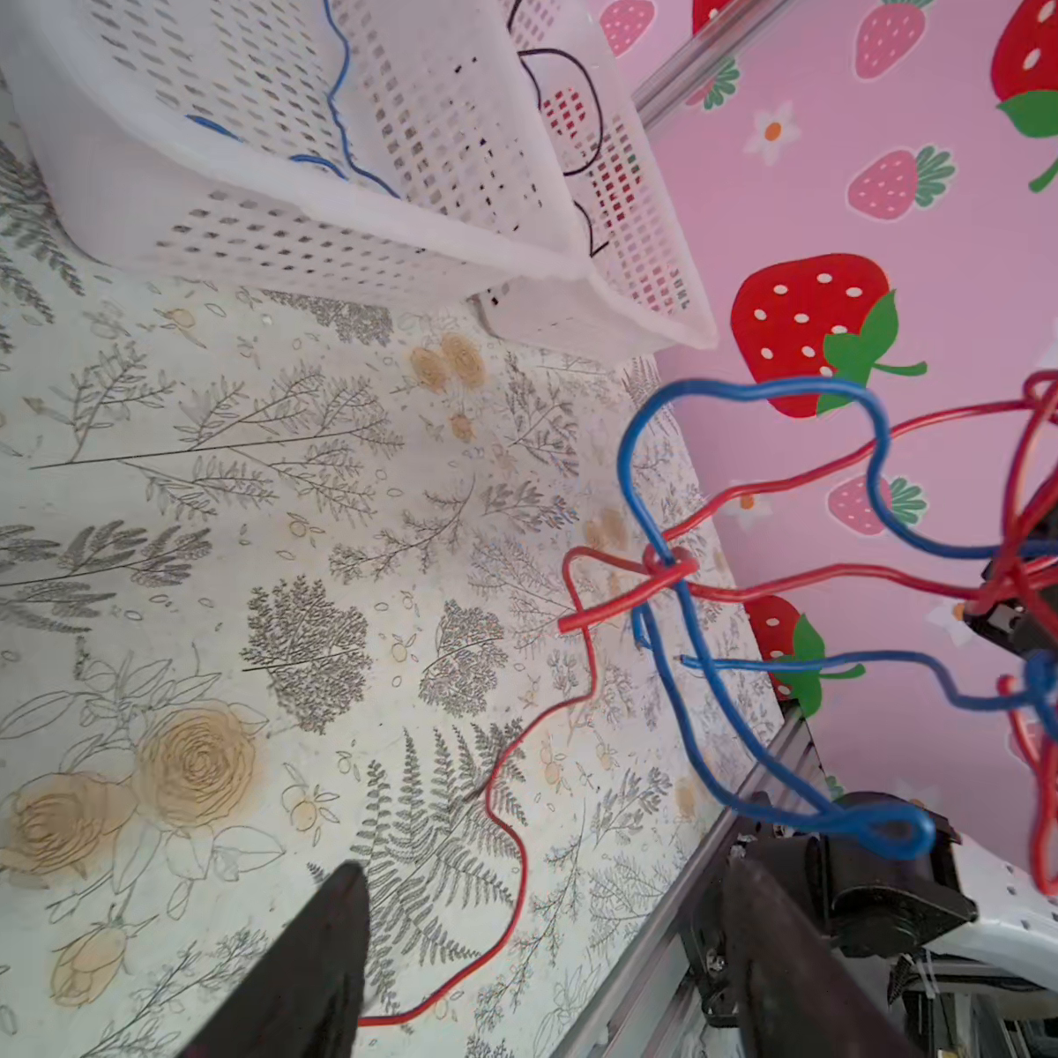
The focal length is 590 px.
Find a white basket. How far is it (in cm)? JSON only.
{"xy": [185, 200], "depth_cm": 19.7}
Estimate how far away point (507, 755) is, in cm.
32.6
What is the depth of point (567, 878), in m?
0.33
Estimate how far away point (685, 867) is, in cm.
43.1
